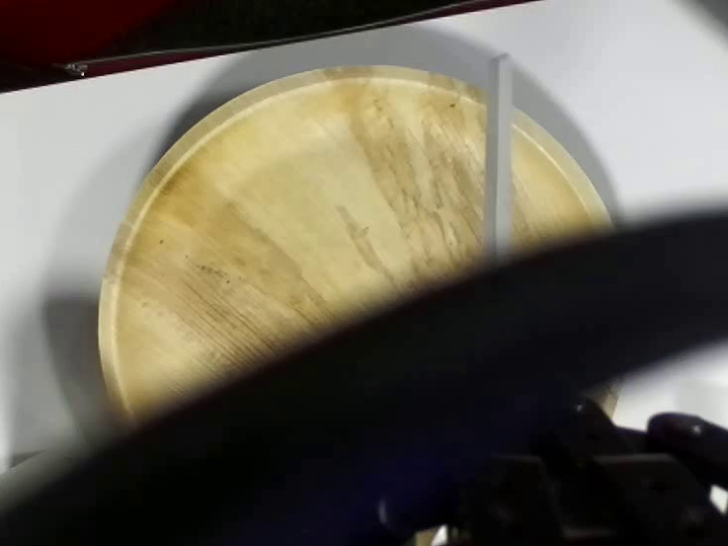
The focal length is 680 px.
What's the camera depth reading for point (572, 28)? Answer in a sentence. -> I'd say 13.2 inches.
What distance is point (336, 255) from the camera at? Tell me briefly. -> Looks like 13.4 inches.
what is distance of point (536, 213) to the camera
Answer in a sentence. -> I'd estimate 13.3 inches.
